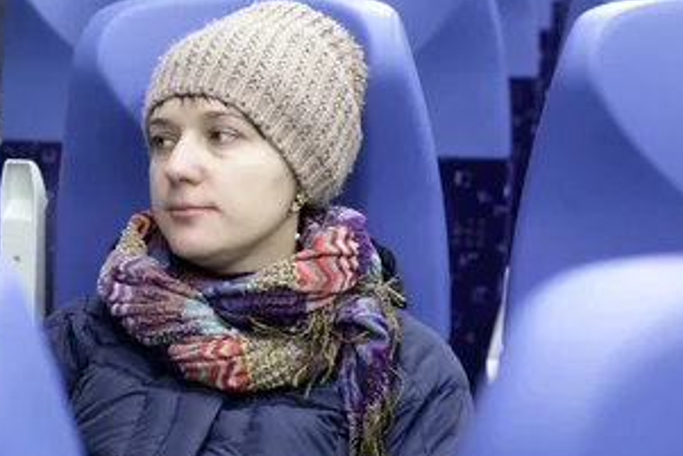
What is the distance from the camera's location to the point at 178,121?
1.20m

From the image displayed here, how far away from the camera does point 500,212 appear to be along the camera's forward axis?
2.06m

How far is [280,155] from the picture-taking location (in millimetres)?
1191

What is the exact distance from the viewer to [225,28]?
121cm

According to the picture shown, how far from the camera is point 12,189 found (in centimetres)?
142

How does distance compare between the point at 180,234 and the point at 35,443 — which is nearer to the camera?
the point at 35,443

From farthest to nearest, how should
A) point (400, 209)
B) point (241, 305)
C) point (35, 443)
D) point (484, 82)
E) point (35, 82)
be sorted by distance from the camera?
point (35, 82) > point (484, 82) > point (400, 209) > point (241, 305) > point (35, 443)

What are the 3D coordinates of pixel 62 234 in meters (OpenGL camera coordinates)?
(-0.29, -0.01, -1.34)

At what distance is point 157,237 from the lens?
1217mm

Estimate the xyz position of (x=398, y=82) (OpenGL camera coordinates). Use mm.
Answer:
(56, 145, -1322)

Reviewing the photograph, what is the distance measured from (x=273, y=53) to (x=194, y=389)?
32 cm

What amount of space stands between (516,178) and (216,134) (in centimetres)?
179

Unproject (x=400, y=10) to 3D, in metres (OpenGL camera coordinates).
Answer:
(0.09, 0.35, -2.15)

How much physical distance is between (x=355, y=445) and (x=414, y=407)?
6 centimetres

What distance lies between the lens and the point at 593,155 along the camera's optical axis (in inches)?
51.4

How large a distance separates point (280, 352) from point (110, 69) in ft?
1.29

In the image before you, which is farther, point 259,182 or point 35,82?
point 35,82

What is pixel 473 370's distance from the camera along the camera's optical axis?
2.19 metres

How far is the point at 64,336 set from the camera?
1.20 meters

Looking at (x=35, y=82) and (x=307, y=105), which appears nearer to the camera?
(x=307, y=105)

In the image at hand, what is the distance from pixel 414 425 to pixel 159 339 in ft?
0.75

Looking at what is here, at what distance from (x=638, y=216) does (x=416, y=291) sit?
0.23 m

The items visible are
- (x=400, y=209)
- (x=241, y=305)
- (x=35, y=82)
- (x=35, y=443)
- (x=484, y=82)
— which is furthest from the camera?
(x=35, y=82)
